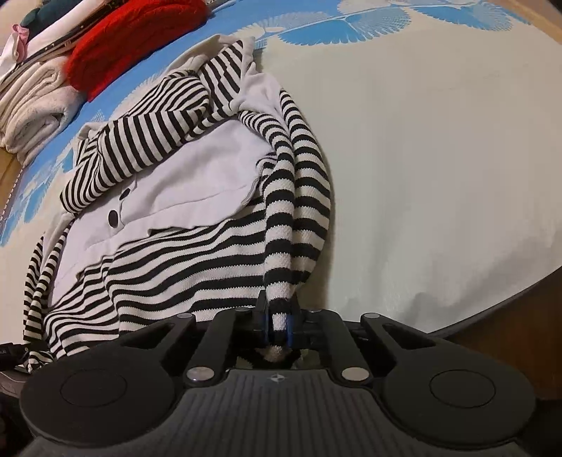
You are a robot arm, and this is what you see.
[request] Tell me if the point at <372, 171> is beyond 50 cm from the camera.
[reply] no
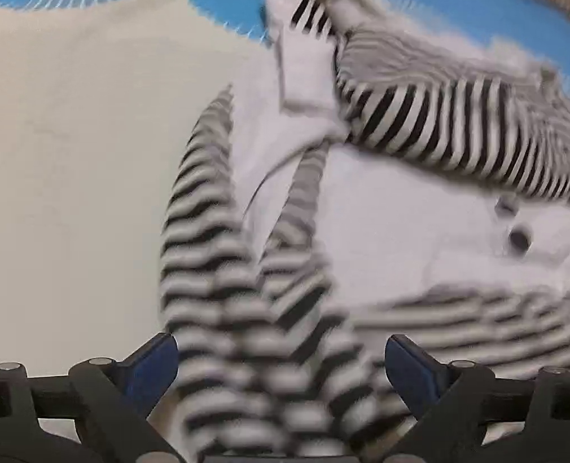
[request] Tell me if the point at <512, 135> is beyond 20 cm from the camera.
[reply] yes
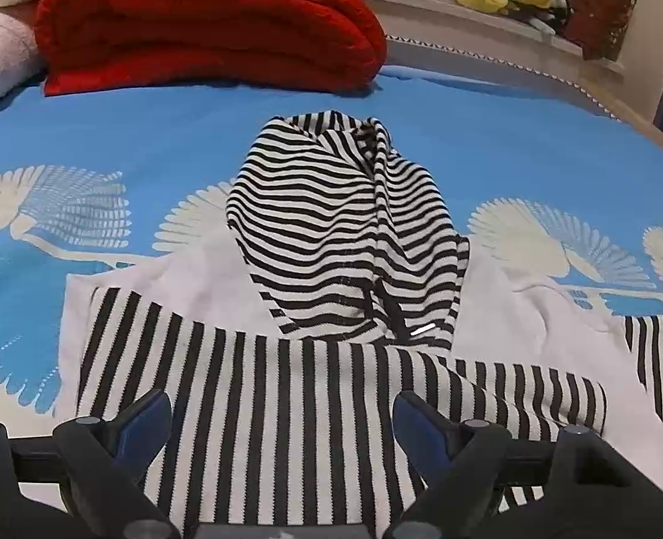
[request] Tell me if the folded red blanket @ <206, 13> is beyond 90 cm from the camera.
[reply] no
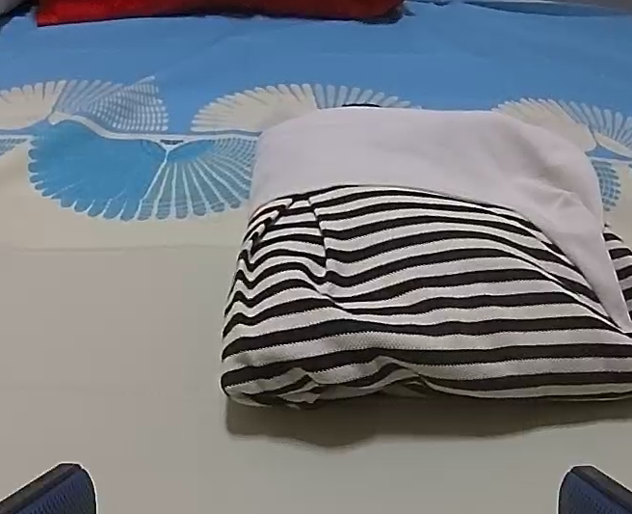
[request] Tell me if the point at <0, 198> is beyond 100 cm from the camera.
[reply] no
